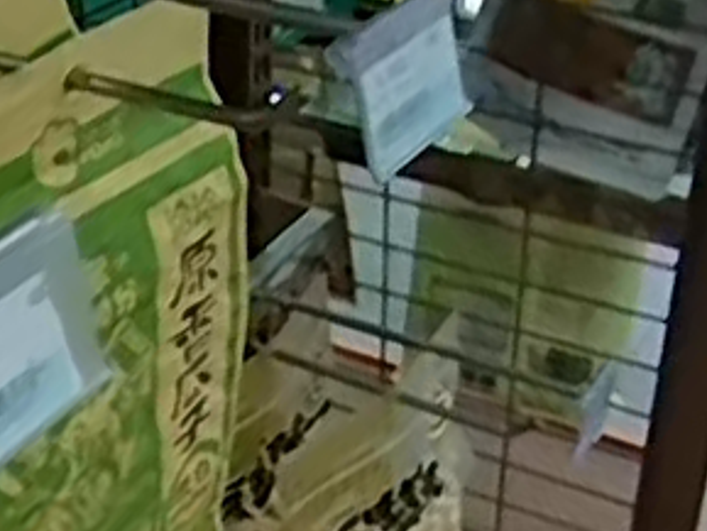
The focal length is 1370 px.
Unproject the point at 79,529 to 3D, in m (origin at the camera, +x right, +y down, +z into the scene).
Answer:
(-0.089, 0.086, 0.441)

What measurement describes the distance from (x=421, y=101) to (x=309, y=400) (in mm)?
516

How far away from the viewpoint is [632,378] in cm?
88.3

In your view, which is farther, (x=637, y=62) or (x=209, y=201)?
(x=637, y=62)

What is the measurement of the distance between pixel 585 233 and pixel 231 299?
45.8 cm

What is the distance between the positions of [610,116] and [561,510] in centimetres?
28.7

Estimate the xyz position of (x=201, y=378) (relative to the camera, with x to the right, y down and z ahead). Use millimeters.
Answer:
(-55, 41, 491)

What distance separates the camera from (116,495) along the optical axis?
1.494ft

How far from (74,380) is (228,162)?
231 mm

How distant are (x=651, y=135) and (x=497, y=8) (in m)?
0.12

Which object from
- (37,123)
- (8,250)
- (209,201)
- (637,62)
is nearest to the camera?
(8,250)

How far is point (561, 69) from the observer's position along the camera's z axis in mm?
813

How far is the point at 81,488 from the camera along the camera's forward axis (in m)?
0.44

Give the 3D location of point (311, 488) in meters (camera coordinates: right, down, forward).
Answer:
(-0.022, 0.118, 0.721)

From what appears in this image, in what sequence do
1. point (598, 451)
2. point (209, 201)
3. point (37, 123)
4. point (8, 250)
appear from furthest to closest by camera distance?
point (598, 451) → point (209, 201) → point (37, 123) → point (8, 250)

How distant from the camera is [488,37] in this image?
33.26 inches

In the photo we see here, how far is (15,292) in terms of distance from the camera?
0.724ft

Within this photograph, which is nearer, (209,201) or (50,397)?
(50,397)

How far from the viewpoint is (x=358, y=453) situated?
72.3 cm

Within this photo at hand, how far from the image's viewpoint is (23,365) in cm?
22.3

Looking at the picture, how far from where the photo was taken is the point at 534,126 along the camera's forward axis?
2.690ft

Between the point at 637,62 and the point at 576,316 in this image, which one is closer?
the point at 637,62

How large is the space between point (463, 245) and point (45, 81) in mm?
624
